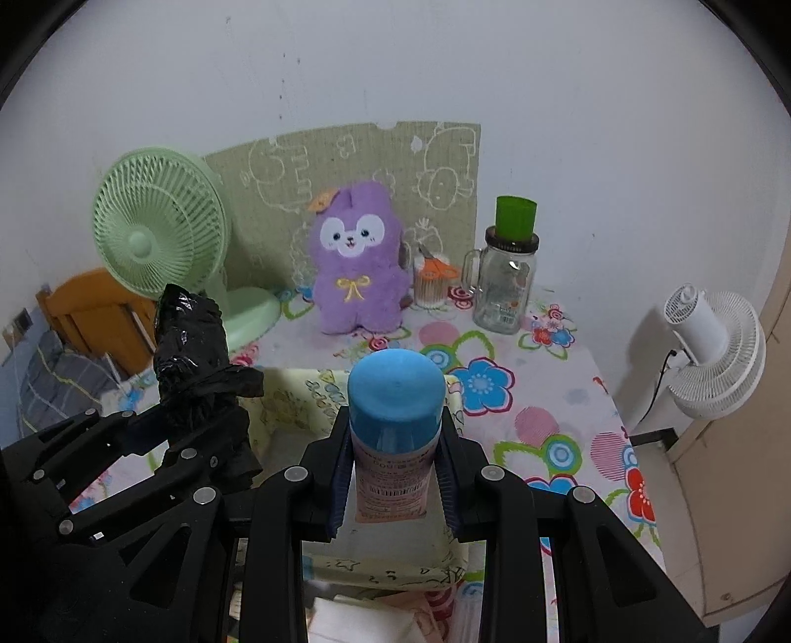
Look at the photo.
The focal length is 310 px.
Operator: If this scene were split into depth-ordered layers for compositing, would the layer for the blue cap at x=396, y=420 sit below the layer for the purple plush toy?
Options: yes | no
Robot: no
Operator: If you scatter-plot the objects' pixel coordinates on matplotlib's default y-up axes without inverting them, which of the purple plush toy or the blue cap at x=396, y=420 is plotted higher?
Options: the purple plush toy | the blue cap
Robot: the blue cap
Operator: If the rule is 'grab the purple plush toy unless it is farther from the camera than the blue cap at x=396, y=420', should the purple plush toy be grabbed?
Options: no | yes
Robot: no
